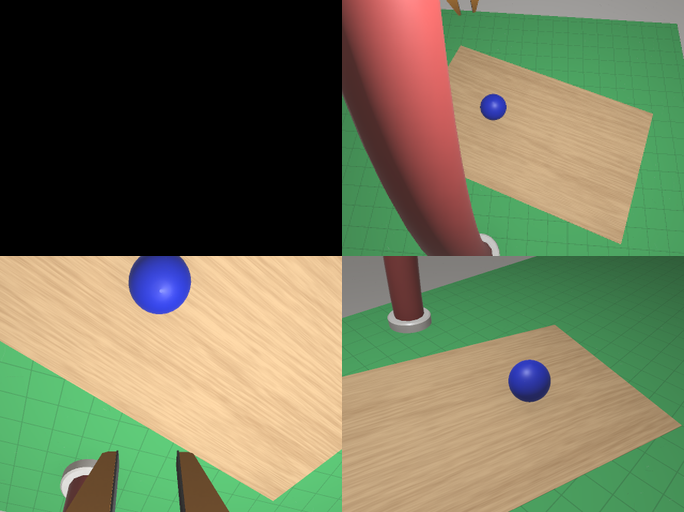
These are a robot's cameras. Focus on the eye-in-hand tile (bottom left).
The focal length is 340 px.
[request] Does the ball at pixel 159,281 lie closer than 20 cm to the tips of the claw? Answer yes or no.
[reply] No.
